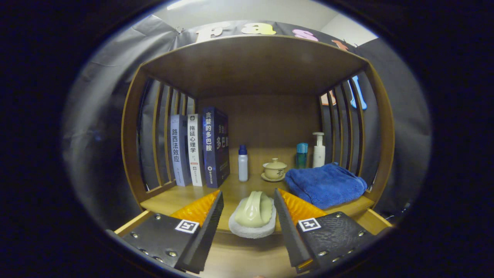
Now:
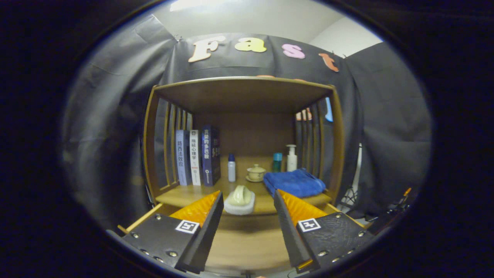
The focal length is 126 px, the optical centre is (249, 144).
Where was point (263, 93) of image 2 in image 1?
[282, 62]
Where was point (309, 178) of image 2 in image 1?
[347, 176]
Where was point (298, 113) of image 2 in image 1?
[323, 95]
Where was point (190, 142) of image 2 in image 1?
[188, 130]
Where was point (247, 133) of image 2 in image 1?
[262, 119]
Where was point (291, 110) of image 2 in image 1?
[315, 91]
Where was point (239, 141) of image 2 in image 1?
[253, 130]
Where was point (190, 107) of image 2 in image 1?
[191, 90]
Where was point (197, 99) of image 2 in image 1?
[196, 75]
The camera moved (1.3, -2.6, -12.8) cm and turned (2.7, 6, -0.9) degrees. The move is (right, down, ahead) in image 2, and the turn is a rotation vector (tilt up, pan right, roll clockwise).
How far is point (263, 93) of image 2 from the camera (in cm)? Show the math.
Match in image 1: (282, 62)
Lens distortion: too large to triangulate
Depth by eye ≈ 39.1 cm
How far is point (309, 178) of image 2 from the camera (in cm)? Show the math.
Match in image 1: (347, 176)
Lens distortion: too large to triangulate
Depth by eye ≈ 37.9 cm
